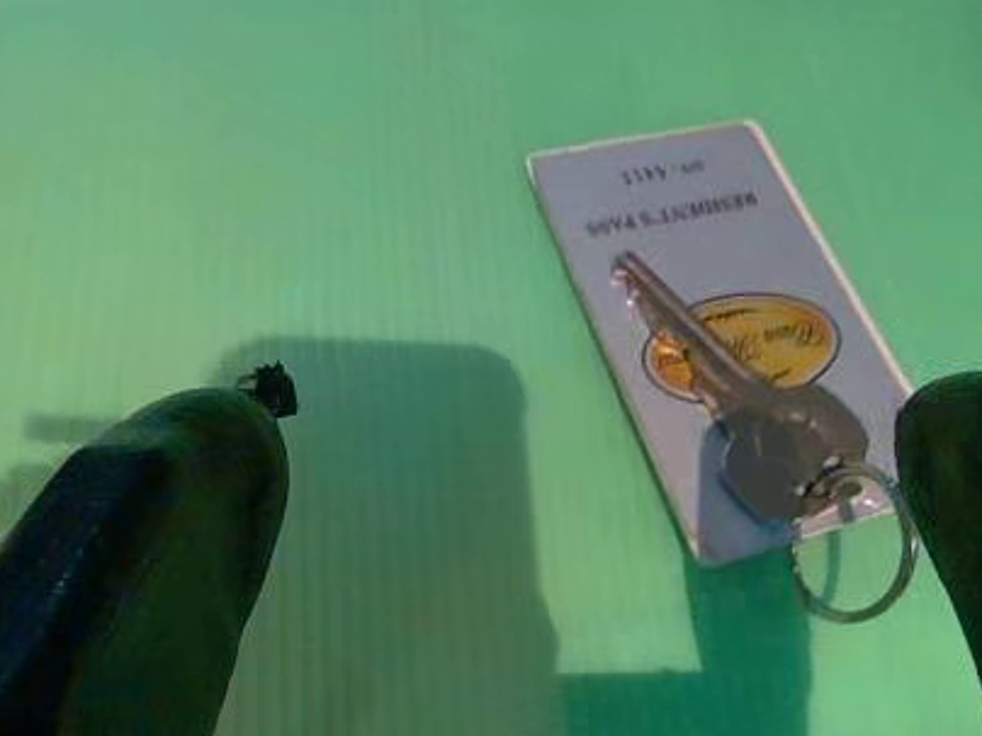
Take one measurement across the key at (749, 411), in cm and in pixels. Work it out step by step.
Real size ~ 4.9 cm
Endpoints: (628, 290), (834, 496)
Apparent size = sqrt((834 - 628)**2 + (496 - 290)**2) = 291 px
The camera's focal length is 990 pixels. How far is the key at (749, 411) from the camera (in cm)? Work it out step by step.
Depth = focal length * real size / apparent size = 990 * 4.9 / 291 = 16.7 cm
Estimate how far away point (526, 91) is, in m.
0.198
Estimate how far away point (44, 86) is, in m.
0.179
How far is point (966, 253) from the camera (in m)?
0.200
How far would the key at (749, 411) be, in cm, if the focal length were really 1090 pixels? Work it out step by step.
Depth = focal length * real size / apparent size = 1090 * 4.9 / 291 = 18.4 cm
